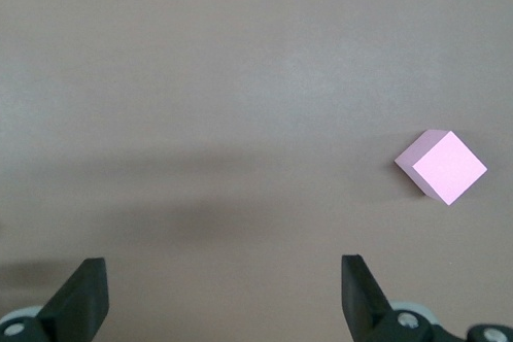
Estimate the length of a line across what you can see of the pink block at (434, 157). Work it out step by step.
Actual size ~ 7.8 cm
Opposite edges: (417, 139), (464, 190)
Apparent size = sqrt((464 - 417)**2 + (190 - 139)**2) = 69 px
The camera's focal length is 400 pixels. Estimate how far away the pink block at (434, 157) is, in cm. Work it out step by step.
Depth = focal length * actual size / apparent size = 400 * 7.8 / 69 = 45.2 cm
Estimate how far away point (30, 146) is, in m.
0.52
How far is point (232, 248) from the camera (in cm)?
51.1
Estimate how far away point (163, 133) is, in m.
0.52
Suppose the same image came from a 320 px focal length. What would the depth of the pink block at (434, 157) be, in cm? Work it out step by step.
Depth = focal length * actual size / apparent size = 320 * 7.8 / 69 = 36.2 cm
